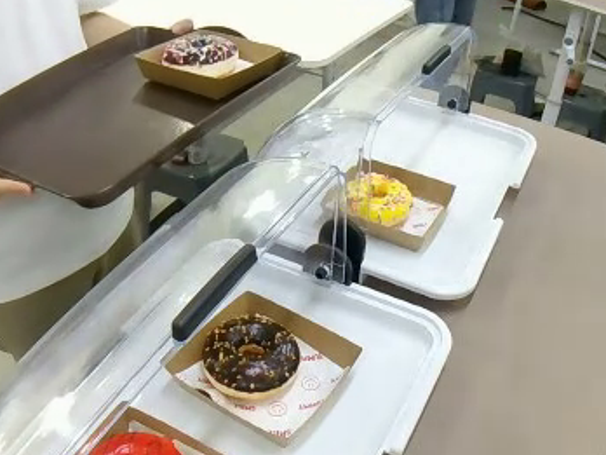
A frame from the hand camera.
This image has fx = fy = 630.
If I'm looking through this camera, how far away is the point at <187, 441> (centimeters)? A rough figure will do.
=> 51
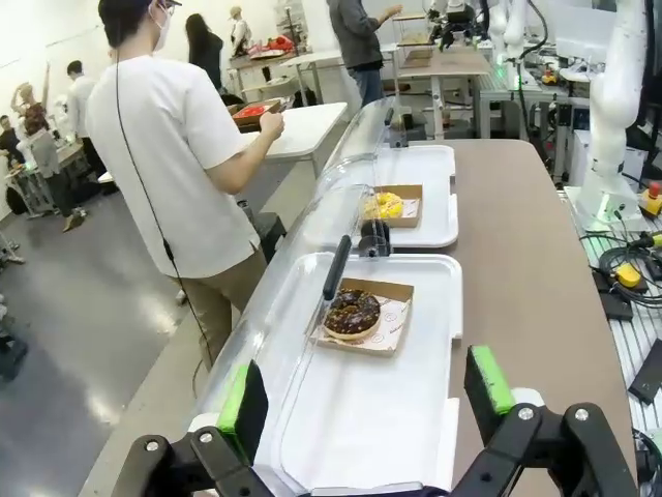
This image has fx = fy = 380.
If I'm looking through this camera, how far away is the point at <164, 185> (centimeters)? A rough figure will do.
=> 76
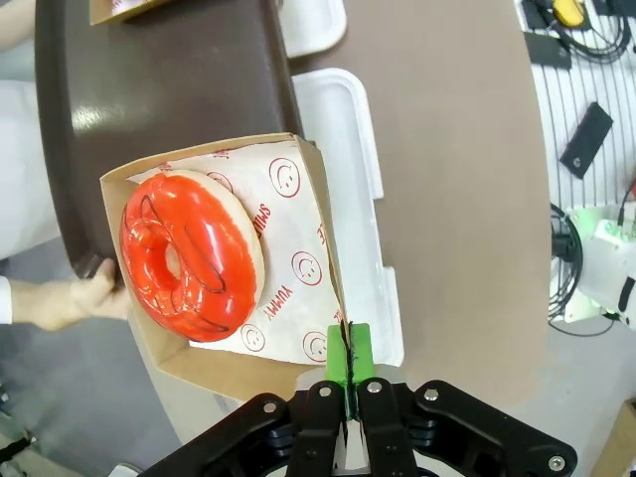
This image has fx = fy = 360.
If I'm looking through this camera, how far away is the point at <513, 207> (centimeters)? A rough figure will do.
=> 46
